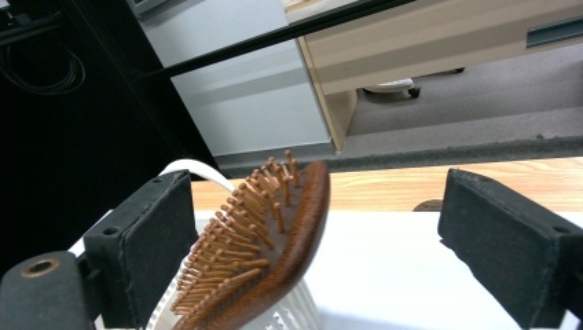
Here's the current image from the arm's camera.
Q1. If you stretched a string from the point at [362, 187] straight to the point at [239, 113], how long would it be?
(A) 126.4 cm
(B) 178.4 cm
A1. A

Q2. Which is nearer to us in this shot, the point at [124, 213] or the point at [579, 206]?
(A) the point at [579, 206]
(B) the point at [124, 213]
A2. B

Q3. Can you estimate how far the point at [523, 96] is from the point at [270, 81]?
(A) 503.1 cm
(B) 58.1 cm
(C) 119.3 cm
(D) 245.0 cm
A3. C

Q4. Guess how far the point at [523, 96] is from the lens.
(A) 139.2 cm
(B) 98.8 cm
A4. A

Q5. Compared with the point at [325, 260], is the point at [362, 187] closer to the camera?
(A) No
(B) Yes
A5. A

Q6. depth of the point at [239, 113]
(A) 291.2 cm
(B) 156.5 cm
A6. B

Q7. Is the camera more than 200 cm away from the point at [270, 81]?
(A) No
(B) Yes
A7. A

